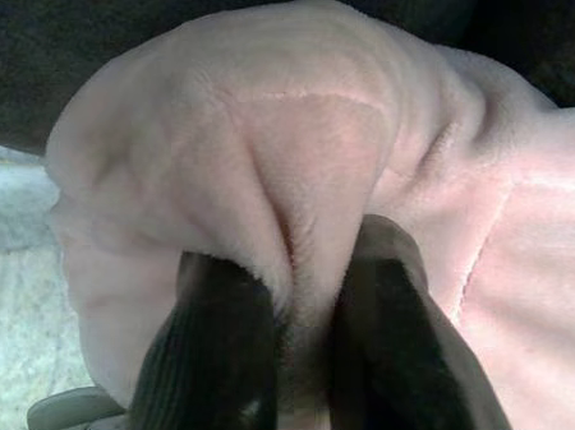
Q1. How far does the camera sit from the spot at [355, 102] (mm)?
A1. The spot at [355, 102] sits about 68 mm away.

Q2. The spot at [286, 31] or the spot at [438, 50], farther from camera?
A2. That would be the spot at [438, 50].

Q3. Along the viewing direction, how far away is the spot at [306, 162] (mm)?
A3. The camera is 63 mm from the spot at [306, 162].

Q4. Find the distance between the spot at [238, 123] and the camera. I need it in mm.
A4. Depth: 63 mm.

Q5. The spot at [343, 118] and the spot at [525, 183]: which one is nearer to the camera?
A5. The spot at [343, 118] is closer.

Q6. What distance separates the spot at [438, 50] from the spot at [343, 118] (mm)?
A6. Approximately 52 mm.

